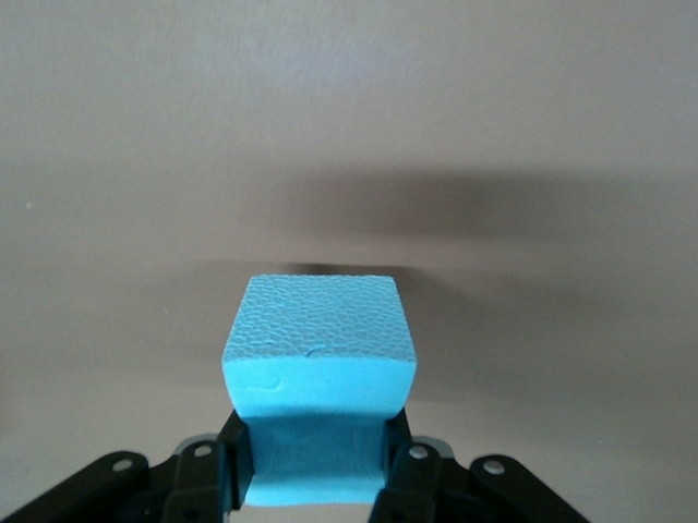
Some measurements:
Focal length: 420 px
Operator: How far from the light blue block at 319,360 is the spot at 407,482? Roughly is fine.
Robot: The straight-line distance between the spot at 407,482 and the light blue block at 319,360 is 42mm.
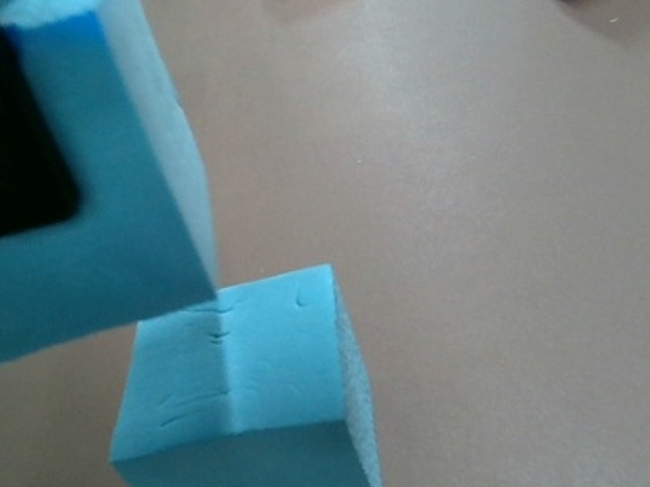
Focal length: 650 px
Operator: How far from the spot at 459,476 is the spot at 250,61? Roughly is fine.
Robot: The straight-line distance between the spot at 250,61 and the spot at 459,476 is 371mm.
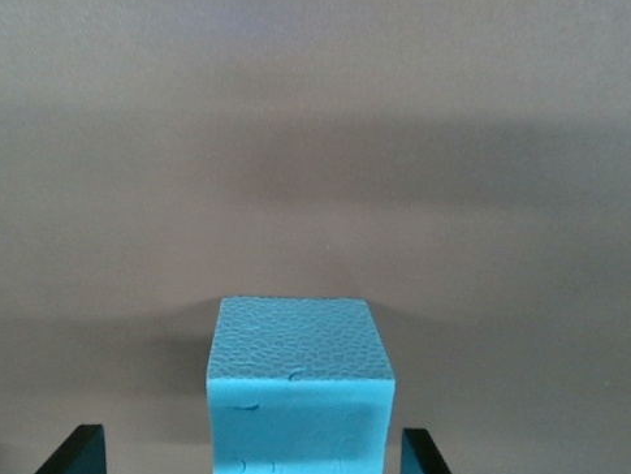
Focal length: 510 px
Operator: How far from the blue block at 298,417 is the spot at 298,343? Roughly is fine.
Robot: The straight-line distance between the spot at 298,343 and the blue block at 298,417 is 28mm.
